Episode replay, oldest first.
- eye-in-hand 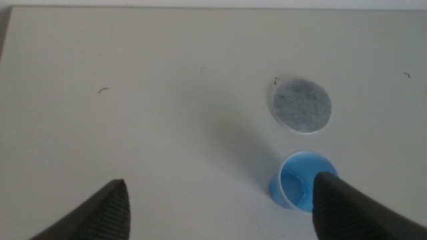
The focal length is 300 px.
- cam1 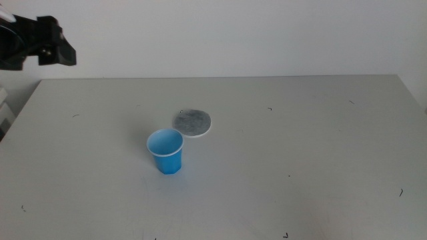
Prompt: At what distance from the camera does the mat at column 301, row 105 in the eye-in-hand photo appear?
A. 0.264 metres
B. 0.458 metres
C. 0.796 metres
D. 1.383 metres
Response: B

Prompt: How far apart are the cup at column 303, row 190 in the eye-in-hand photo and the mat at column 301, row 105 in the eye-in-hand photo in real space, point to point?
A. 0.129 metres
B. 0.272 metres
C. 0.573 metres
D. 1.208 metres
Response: A

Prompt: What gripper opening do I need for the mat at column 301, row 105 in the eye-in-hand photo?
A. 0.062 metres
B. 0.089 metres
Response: B

